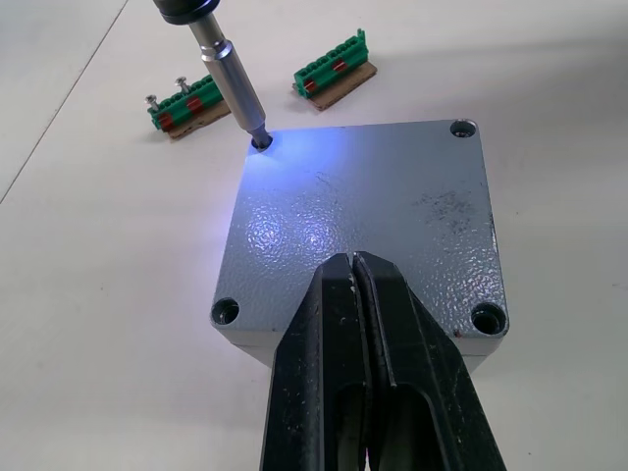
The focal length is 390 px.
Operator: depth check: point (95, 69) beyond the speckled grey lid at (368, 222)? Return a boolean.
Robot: true
